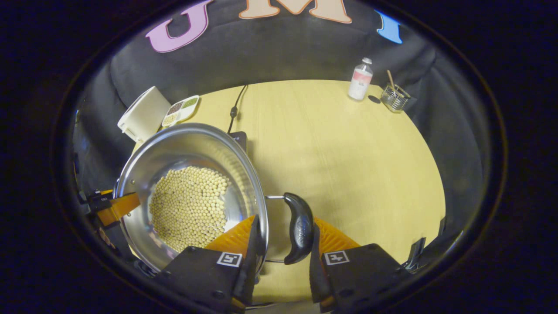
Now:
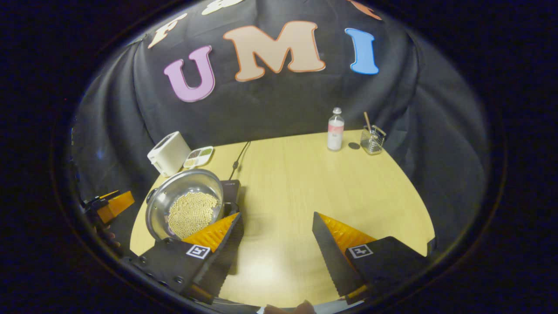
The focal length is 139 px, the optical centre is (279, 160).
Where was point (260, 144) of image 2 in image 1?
[263, 87]
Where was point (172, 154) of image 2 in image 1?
[146, 114]
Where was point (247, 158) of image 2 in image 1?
[247, 103]
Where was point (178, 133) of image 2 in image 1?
[153, 88]
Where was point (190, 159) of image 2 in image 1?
[170, 115]
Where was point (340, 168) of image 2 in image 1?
[366, 123]
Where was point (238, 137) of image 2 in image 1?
[234, 82]
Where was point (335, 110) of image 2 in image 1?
[364, 60]
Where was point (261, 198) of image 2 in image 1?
[279, 157]
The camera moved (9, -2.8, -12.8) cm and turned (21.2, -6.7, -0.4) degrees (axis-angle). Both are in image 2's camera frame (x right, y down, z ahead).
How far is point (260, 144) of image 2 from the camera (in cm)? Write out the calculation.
Same point in image 1: (263, 87)
Lens distortion: too large to triangulate
Depth ~ 67.2 cm
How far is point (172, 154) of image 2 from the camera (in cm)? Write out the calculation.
Same point in image 1: (146, 114)
Lens distortion: too large to triangulate
Depth ~ 50.4 cm
